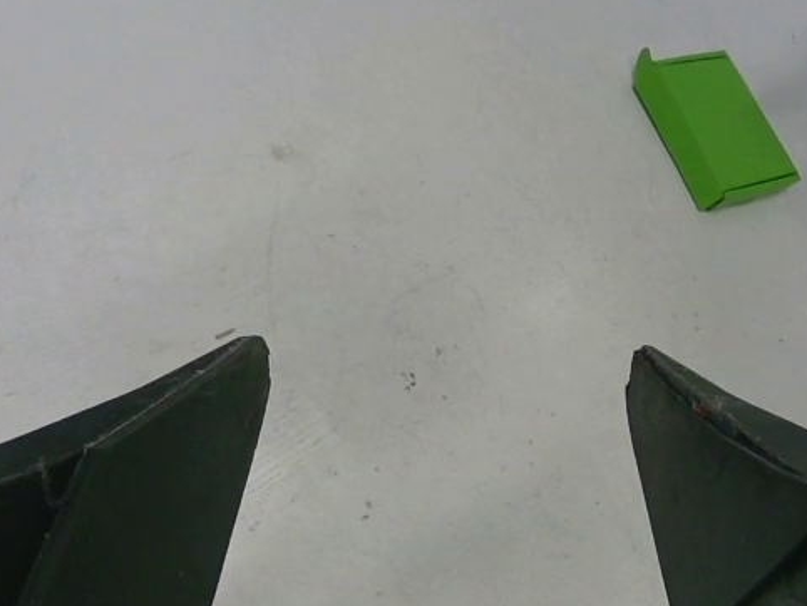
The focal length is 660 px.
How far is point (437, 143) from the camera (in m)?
0.47
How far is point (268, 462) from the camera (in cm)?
36.2
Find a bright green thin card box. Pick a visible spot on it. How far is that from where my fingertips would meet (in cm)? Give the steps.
Where the fingertips would meet: pixel (444, 357), depth ≈ 14.9 cm
Bright green thin card box: pixel (729, 156), depth ≈ 50.5 cm
Ahead = object depth - fingertip depth = 50.5 - 14.9 = 35.6 cm
Right of the fingertips ≈ 20.7 cm
Down from the fingertips ≈ -11.4 cm
Distance = sqrt(ahead^2 + right^2 + down^2) = sqrt(35.6^2 + 20.7^2 + (-11.4)^2) = 42.7 cm
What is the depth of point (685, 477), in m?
0.11
